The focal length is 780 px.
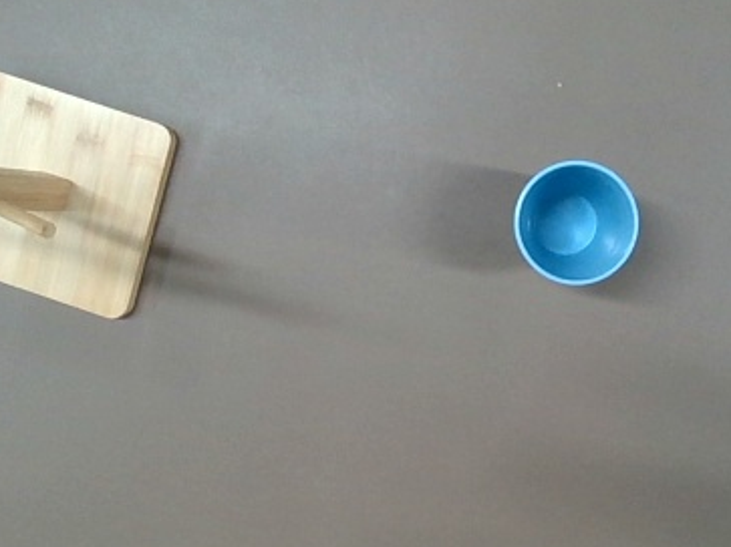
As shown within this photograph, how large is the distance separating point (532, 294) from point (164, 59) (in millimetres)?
343

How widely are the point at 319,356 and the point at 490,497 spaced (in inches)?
7.11

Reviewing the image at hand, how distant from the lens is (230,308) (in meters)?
0.644

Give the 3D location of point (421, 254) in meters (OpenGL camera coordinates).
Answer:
(0.045, 0.015, -0.617)

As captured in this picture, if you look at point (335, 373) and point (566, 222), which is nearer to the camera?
point (566, 222)

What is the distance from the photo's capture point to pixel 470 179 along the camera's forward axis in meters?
0.607

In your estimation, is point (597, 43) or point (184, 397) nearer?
point (597, 43)

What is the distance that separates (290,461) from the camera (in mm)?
646

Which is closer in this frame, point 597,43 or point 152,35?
point 597,43

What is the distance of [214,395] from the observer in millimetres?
651

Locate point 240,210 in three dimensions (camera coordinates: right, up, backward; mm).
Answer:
(-98, 50, -636)

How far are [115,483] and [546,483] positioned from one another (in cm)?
36.2

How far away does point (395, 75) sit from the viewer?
610mm

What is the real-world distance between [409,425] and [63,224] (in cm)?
32.1

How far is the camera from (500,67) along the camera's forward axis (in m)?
0.597

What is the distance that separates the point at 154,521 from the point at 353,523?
171mm

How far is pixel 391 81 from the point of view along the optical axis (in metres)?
0.611

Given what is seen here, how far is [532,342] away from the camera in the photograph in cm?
60.8

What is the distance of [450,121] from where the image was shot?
60.6 cm

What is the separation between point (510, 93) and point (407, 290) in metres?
0.171

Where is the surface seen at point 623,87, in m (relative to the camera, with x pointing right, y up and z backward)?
(0.195, 0.141, -0.584)
